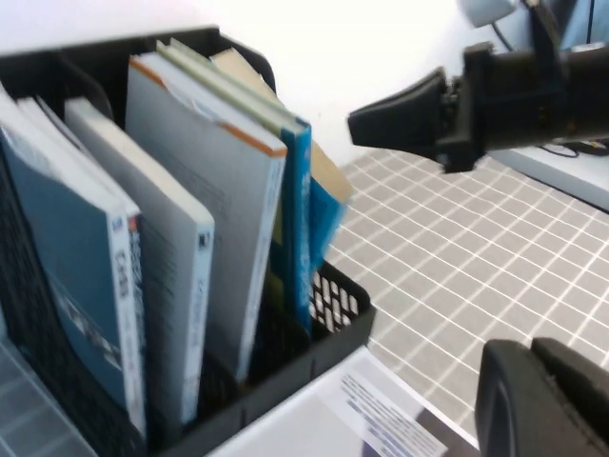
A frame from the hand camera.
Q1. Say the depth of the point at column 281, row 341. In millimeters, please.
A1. The point at column 281, row 341 sits about 537 millimeters away.

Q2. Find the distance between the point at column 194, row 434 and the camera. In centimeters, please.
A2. About 42.6 centimeters.

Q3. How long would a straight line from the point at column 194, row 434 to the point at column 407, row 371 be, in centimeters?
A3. Around 27.1 centimeters, point to point.

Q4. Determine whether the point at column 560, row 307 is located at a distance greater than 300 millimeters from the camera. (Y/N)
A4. Y

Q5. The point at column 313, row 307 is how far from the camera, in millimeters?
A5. That's 612 millimeters.

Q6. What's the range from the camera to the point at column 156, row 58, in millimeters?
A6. The point at column 156, row 58 sits about 496 millimeters away.

